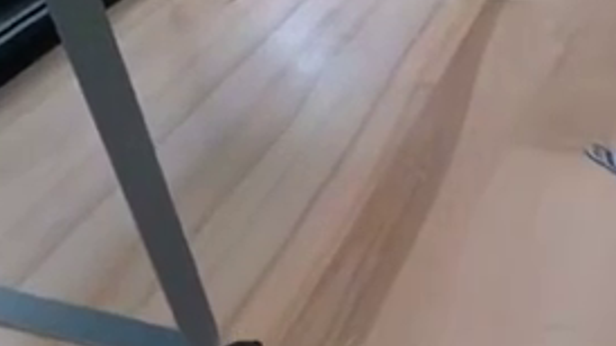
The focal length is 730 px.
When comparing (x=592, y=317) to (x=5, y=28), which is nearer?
(x=592, y=317)

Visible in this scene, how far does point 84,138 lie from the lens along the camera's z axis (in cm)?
38.5

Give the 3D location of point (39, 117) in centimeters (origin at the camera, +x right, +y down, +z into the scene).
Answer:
(-13.9, -2.7, 41.0)

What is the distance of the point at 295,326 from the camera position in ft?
0.83

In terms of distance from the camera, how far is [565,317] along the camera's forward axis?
0.23m

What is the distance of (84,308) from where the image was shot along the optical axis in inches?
11.02

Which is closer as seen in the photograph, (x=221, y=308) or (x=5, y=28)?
(x=221, y=308)

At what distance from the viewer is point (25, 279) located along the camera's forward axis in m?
0.30

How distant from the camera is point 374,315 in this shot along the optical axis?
25.2 cm

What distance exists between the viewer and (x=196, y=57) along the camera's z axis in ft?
1.44

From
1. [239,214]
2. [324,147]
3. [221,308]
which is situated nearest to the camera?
[221,308]

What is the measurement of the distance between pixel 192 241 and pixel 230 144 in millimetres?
69

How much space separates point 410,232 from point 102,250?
0.13 m

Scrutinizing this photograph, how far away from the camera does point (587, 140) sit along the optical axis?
0.31 m

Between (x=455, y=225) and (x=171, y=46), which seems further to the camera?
(x=171, y=46)

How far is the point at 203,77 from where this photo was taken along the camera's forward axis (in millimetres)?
418

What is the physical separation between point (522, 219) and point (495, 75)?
11.4cm

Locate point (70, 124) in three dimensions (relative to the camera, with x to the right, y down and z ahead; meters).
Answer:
(-0.119, -0.023, 0.398)

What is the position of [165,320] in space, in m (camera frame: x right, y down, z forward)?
(-0.051, 0.054, 0.269)

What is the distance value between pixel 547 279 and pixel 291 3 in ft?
0.94

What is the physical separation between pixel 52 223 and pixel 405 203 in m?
0.15

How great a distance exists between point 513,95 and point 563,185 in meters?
0.07

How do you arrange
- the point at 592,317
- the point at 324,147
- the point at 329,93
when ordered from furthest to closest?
1. the point at 329,93
2. the point at 324,147
3. the point at 592,317
